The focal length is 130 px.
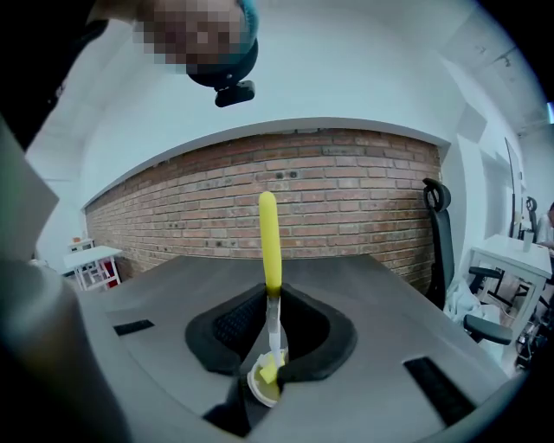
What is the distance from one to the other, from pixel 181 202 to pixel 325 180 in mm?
896

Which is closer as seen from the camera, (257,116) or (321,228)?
(257,116)

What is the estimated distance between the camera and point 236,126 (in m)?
0.517

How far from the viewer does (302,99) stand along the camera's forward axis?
1.524 ft

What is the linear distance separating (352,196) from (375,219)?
18.2 cm

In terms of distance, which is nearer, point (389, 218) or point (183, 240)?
point (389, 218)

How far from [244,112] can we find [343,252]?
866 mm

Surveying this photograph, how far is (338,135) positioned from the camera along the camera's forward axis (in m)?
0.589

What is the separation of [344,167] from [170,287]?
0.984 m

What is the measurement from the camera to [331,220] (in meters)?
0.644

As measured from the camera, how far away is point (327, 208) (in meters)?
0.640

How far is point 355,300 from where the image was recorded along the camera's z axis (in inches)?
12.64

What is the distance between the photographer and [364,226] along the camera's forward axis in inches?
24.44

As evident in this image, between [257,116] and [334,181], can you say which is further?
[334,181]

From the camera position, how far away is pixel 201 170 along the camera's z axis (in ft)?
2.328

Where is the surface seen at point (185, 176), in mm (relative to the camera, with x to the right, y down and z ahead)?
(-588, -275, 729)

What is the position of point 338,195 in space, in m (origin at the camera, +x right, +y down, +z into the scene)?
(0.317, -0.123, 0.627)

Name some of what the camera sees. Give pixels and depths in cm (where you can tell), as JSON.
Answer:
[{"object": "black office chair", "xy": [438, 225]}, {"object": "handle", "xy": [270, 238], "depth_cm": 9.6}, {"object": "sponge", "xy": [270, 372]}]
